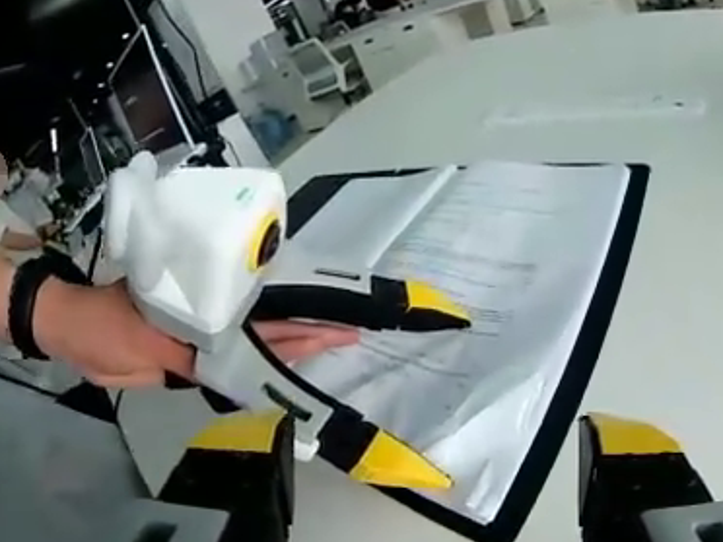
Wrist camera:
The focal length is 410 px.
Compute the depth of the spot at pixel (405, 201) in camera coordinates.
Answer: around 41.7cm
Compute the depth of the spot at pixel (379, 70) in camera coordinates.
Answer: around 279.9cm
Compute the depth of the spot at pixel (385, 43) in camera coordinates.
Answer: around 259.5cm
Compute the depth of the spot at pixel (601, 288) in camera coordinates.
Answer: around 22.5cm
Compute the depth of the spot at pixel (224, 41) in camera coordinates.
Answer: around 385.5cm
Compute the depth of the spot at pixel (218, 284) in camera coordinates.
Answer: around 15.2cm
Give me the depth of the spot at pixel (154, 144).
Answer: around 74.8cm
